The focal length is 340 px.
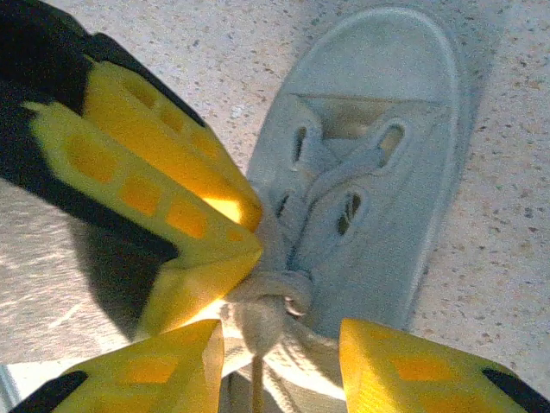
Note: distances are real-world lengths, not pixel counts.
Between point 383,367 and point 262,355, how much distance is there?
0.139ft

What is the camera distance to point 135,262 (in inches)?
2.43

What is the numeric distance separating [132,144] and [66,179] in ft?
0.125

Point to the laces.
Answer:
(270, 297)

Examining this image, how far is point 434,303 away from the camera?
0.163m

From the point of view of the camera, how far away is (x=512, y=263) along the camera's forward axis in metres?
0.153

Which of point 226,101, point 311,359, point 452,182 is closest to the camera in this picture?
point 311,359

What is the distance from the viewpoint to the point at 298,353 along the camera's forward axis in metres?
0.097

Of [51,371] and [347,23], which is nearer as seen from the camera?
[347,23]

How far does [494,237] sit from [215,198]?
133 millimetres

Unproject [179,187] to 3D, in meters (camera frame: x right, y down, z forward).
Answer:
(-0.022, -0.004, 0.079)

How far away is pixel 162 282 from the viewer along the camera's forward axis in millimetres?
66

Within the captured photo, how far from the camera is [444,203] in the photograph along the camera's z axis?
0.132 metres

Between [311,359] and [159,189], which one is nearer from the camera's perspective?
[159,189]

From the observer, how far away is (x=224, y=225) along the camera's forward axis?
8.5 cm

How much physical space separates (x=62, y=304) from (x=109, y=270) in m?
0.014

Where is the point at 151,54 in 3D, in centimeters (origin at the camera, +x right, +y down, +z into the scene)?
(-9.2, -11.3, 25.0)

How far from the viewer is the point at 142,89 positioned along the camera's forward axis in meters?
0.101
